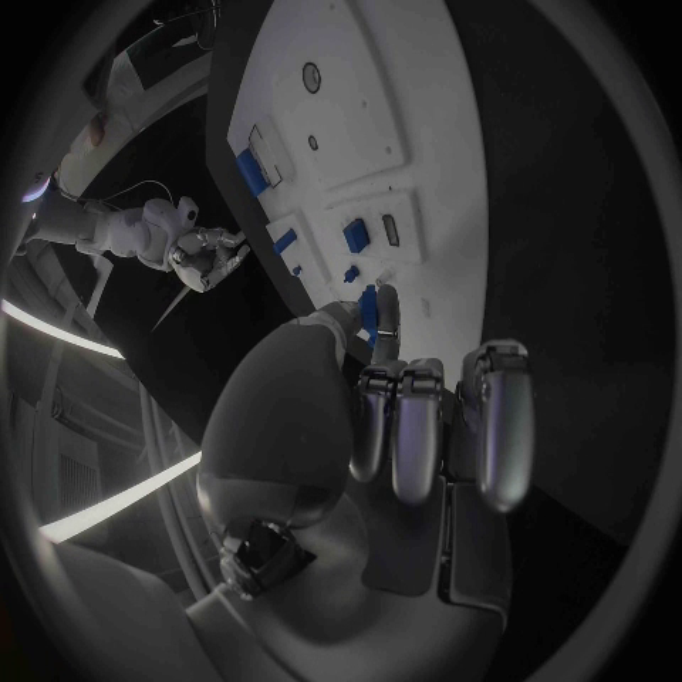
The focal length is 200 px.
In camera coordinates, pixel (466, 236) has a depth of 0.113 m.
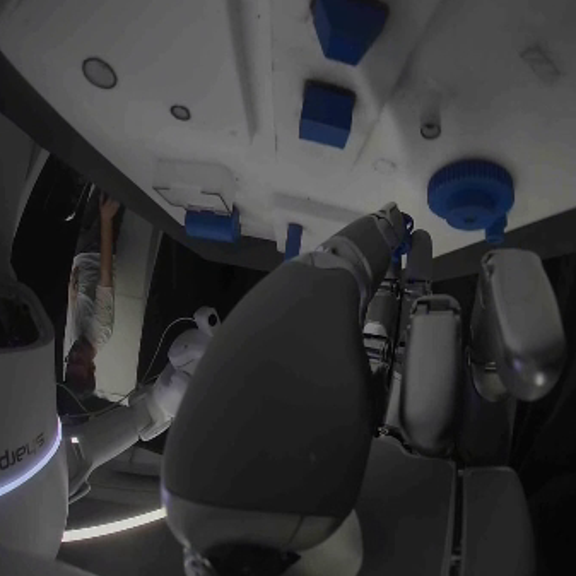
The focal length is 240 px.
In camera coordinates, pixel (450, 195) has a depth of 0.121 m.
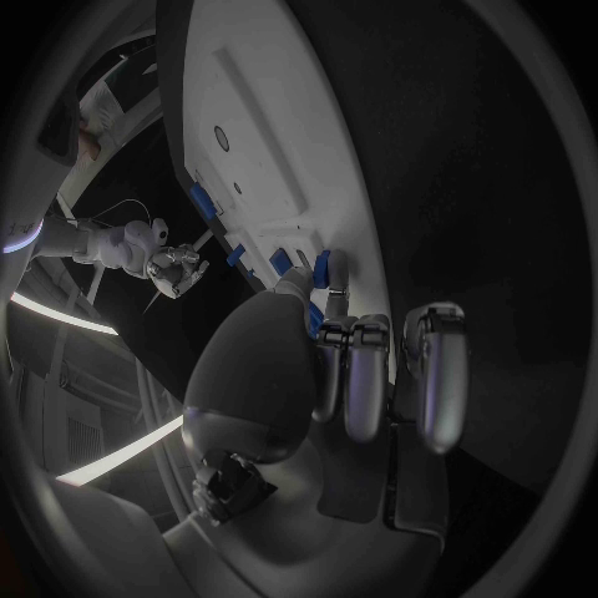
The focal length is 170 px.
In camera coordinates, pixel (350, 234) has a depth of 0.111 m.
